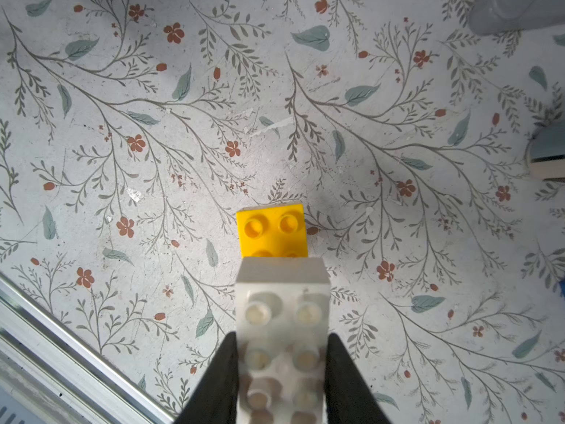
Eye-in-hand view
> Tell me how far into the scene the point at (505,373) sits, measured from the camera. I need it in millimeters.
About 248 millimeters
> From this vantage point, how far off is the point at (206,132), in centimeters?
About 22.2 centimeters
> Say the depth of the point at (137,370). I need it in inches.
About 9.9 inches
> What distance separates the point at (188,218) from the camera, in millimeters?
About 232 millimeters
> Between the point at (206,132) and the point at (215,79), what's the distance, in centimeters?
About 4.4 centimeters
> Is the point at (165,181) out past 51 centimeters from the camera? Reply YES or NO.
NO
